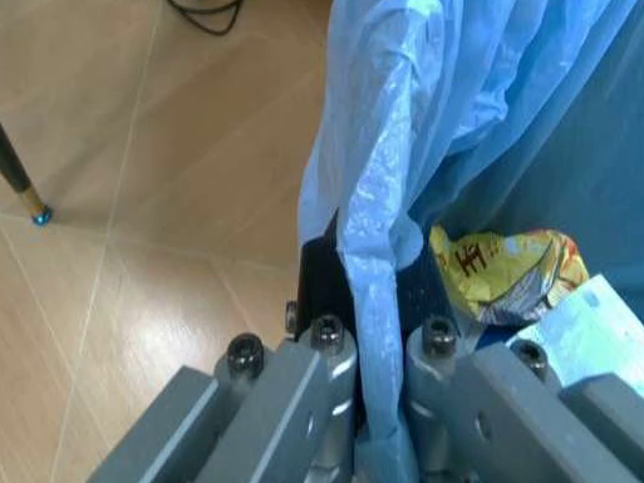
Now find how far the spot at pixel (147, 30) is from the spot at pixel (1, 221).
A: 240 millimeters
B: 406 millimeters
C: 1166 millimeters
D: 688 millimeters
B
I'd like to know the distance between the spot at pixel (211, 249) and the spot at pixel (103, 9).
A: 246 millimeters
B: 126 millimeters
C: 479 millimeters
D: 933 millimeters
C
Tell me how far into the scene the spot at pixel (103, 9) sits, measured from the camera.
A: 566 millimeters
B: 359 millimeters
C: 891 millimeters
C
Let me know whether the spot at pixel (225, 82) is farther from the camera than 500 millimeters.
A: Yes
B: No
A
